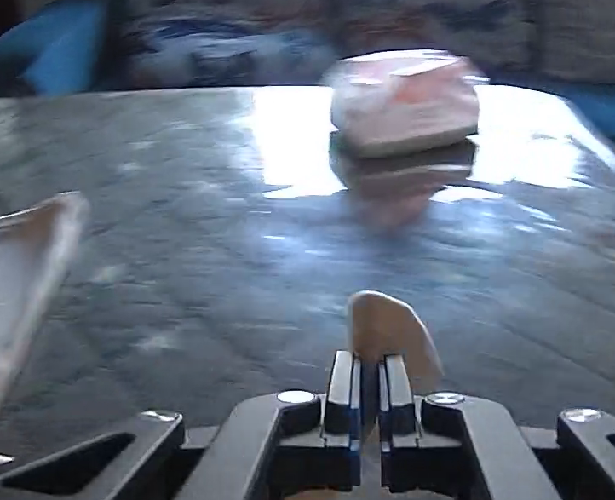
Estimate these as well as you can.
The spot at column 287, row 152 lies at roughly 50.5 cm from the camera.
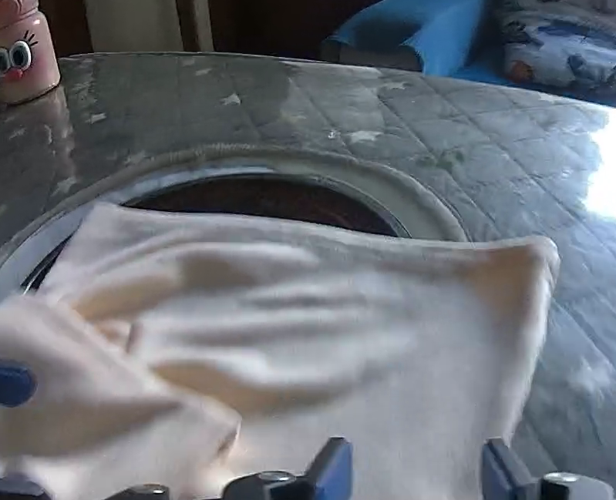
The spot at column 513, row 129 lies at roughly 42.3 cm from the camera.
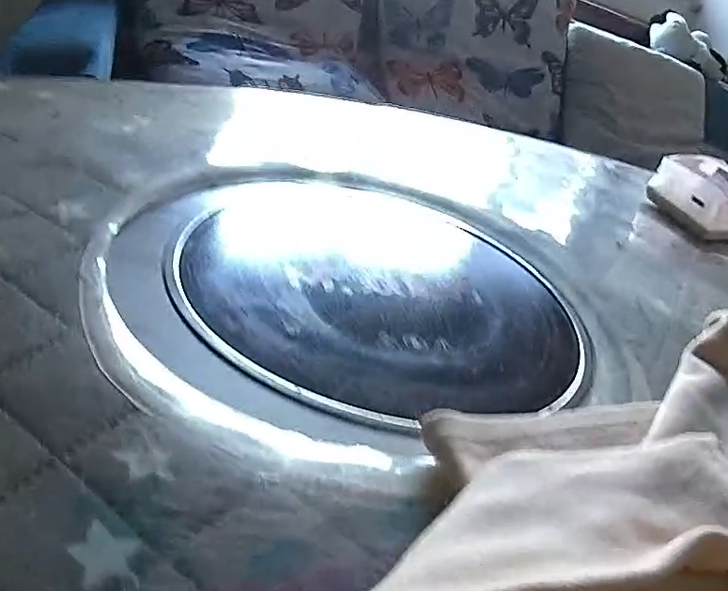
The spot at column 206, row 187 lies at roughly 45.0 cm from the camera.
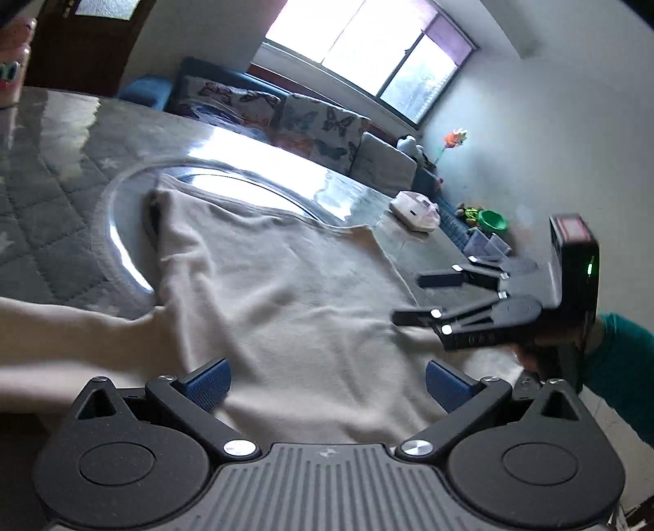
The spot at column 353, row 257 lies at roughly 36.6 cm from the camera.
